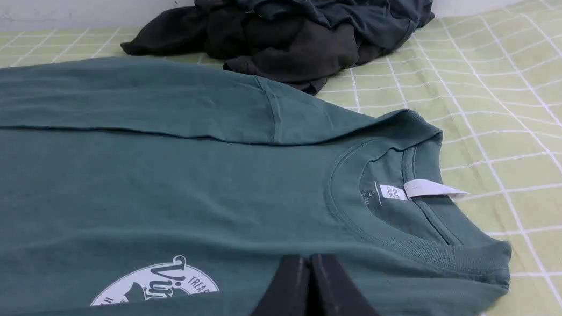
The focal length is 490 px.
Q: What distance is pixel (465, 63) from the camera at?
A: 58.3 cm
Q: what depth is pixel (415, 307) at
A: 28.7 cm
Q: Depth comparison between pixel (382, 251) and pixel (132, 193): which is farther?
A: Pixel (132, 193)
Q: Tell me: pixel (263, 231) or pixel (288, 127), which is nearer the camera?
A: Pixel (263, 231)
Q: Say whether pixel (212, 246) is located less than 15 cm from the camera that shot this. (yes/no)
A: No
